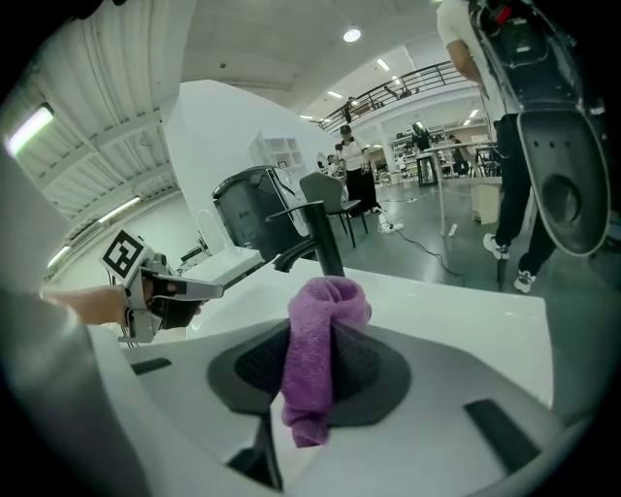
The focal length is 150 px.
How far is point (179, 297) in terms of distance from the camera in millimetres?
154

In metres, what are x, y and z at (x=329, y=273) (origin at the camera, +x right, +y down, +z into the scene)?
(0.034, 0.050, 0.255)

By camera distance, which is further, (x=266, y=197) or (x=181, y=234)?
(x=181, y=234)

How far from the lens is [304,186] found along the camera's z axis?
4.251 feet

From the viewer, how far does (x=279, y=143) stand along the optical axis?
2397 mm

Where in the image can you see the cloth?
(316, 359)

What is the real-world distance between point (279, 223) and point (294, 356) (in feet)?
3.96

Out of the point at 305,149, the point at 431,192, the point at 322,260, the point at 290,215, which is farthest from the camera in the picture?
the point at 305,149

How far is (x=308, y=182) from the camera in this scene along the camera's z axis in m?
1.24

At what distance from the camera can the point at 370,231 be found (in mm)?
1621

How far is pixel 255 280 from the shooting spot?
459 mm

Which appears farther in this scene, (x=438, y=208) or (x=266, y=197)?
(x=438, y=208)

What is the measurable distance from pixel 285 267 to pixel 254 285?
29.2 cm

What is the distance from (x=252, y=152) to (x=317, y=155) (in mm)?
1619

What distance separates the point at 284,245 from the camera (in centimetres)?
126.0

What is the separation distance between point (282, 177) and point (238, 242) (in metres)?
0.76

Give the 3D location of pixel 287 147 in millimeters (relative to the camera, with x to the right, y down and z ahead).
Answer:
(-431, -1893, 2507)

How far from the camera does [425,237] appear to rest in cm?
110.5
